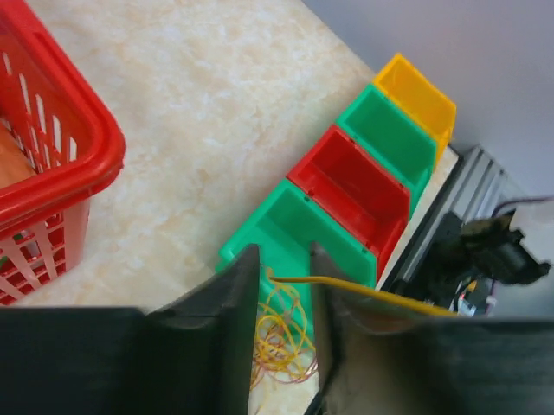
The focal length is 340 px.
### Determine whether the spot at 217,83 is positioned farther from the camera than the spot at 229,245. Reply YES or NO.
YES

### Say the depth of the spot at 527,363. Tell me briefly.
Roughly 3.0 cm.

### Report the point-to-point distance between the spot at 140,162 and the spot at 305,63. Tell me briefly.
Straight line: 34.9 cm.

### what is distance between the spot at 78,121 and the spot at 217,83
Tell me briefly.
Around 37.5 cm, point to point.

### Give an estimate of the distance between the spot at 527,363 and the spot at 88,46. Tell me briefly.
Looks like 54.4 cm.

### Depth reading at the spot at 88,46? Tell me briefly.
Close to 44.0 cm.

